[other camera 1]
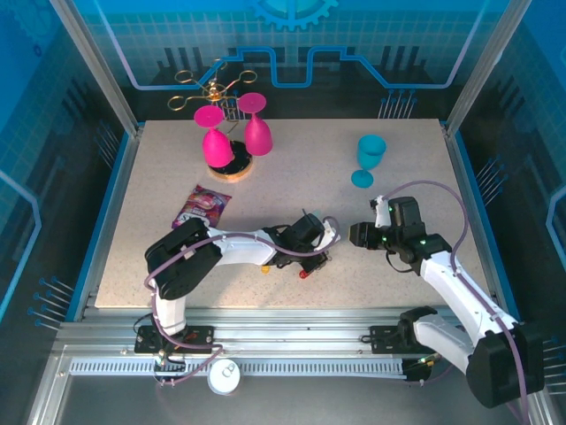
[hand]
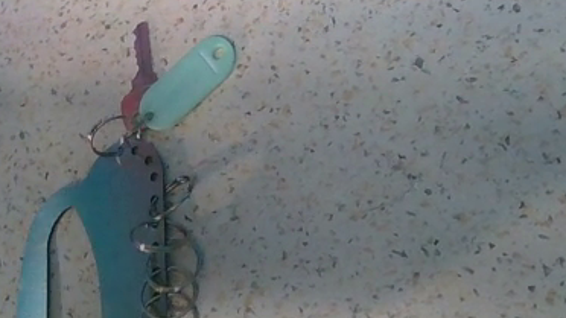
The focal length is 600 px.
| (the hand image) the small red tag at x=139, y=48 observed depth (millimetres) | 268 |
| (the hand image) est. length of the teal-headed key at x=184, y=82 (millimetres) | 52 |
